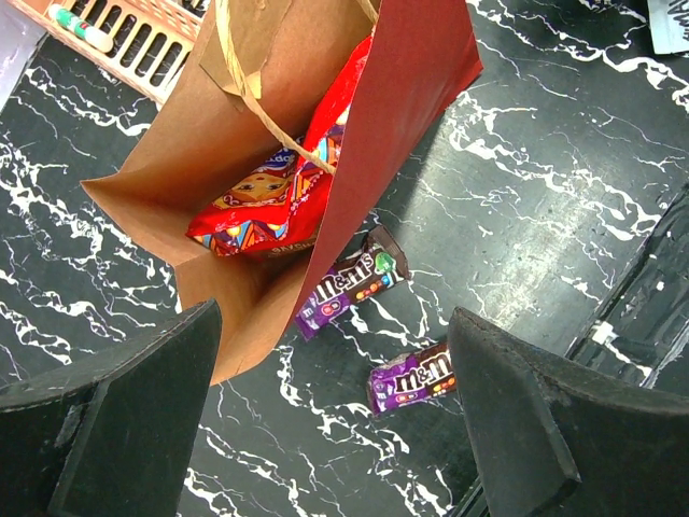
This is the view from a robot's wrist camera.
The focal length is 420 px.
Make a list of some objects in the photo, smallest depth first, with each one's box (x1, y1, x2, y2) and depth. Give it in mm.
1. red paper bag: [84, 0, 481, 382], 227 mm
2. red snack bag: [186, 37, 372, 255], 266 mm
3. purple candy packet: [367, 343, 456, 416], 406 mm
4. purple candy packet: [295, 225, 409, 340], 427 mm
5. white green tube: [47, 4, 114, 53], 483 mm
6. orange plastic basket: [9, 0, 201, 103], 493 mm

